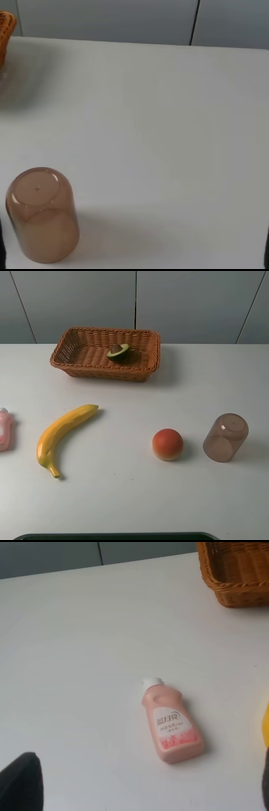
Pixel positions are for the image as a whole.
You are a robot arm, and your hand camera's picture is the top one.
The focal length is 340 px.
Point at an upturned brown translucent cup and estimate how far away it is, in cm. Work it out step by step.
Location: (43, 214)
Opposite edges: (10, 221), (75, 209)
Span in pixels = √((75 − 10)² + (221 − 209)²) = 66 px
Physical span ≈ 6.1 cm
Depth = focal length × physical span ÷ span in pixels = 340 × 6.1 ÷ 66 = 31.4 cm
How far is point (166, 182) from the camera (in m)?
0.448
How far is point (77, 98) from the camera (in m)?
0.557
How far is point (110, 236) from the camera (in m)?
0.394
